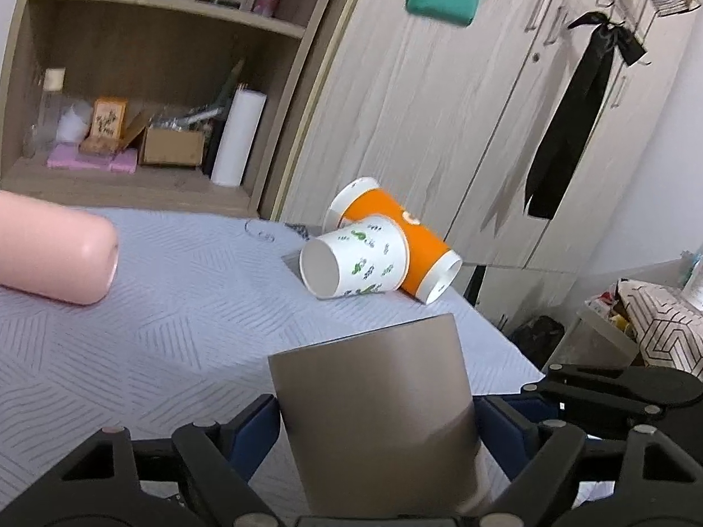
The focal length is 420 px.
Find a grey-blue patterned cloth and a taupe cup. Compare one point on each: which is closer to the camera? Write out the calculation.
Grey-blue patterned cloth: pixel (90, 364), depth ≈ 20.4 cm
Taupe cup: pixel (370, 402), depth ≈ 12.4 cm
Compare the depths: 12.4 < 20.4
Closer to the camera: taupe cup
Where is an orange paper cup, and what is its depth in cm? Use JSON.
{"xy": [415, 240], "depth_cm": 40.9}
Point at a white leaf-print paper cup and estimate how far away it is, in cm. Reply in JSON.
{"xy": [354, 256], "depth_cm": 34.8}
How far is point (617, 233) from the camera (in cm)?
119.1
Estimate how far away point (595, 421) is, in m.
0.166
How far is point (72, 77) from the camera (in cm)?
58.3
